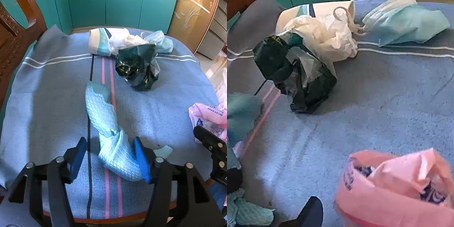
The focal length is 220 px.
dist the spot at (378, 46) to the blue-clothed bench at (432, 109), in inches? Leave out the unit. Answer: 4.2
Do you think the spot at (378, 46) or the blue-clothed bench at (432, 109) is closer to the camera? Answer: blue-clothed bench at (432, 109)
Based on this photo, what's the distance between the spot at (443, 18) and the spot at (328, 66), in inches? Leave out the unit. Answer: 5.2
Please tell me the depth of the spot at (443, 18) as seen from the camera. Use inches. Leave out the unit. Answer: 8.0
